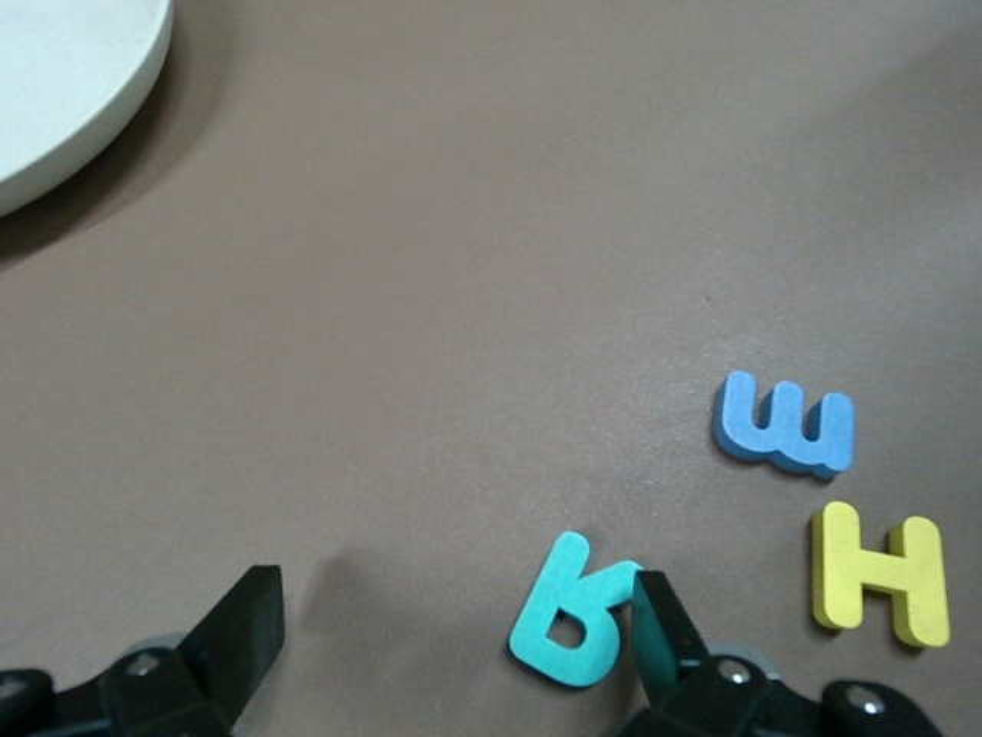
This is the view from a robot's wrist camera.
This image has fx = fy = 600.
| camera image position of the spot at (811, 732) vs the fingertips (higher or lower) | lower |
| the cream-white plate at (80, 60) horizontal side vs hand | left |
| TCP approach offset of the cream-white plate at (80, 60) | 9.3 cm |
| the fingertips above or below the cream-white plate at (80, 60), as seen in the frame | below |
